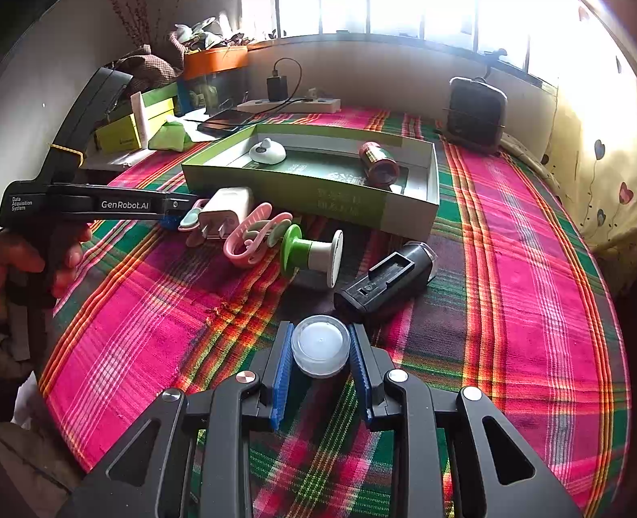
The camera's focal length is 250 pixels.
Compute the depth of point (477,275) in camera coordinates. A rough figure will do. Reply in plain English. Estimated at 15 centimetres.
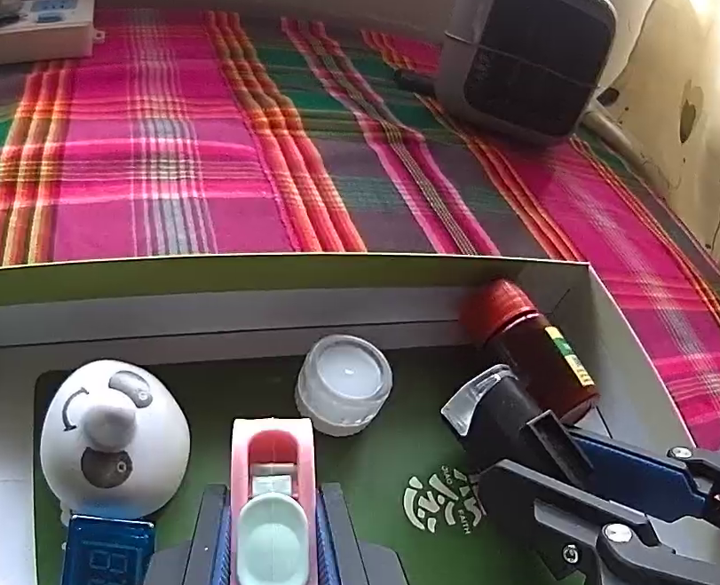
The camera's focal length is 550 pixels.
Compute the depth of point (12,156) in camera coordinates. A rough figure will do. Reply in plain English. Estimated at 21 centimetres.
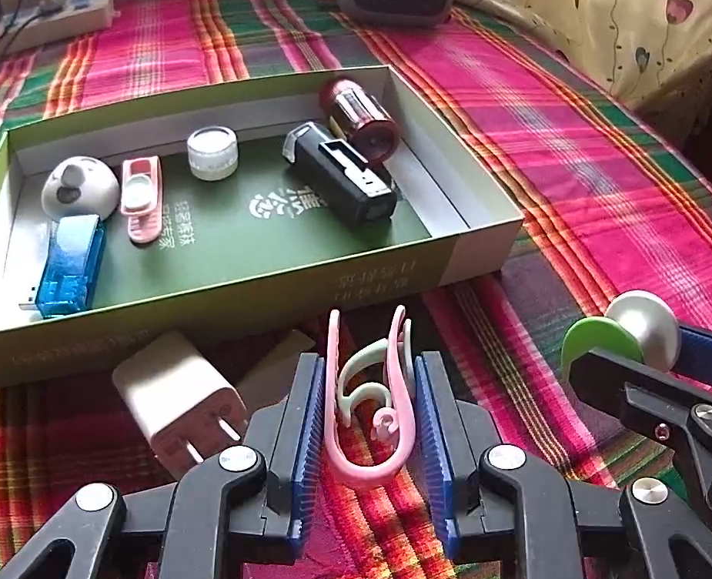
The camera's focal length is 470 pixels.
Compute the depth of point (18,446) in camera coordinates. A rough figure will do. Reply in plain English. Estimated at 14 centimetres.
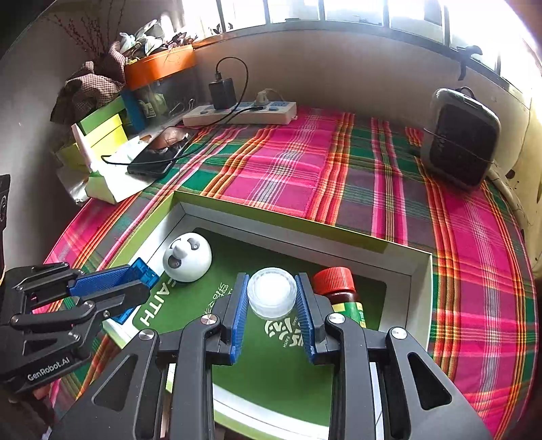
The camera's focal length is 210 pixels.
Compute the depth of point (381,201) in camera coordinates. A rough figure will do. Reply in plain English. Estimated at 21 centimetres.
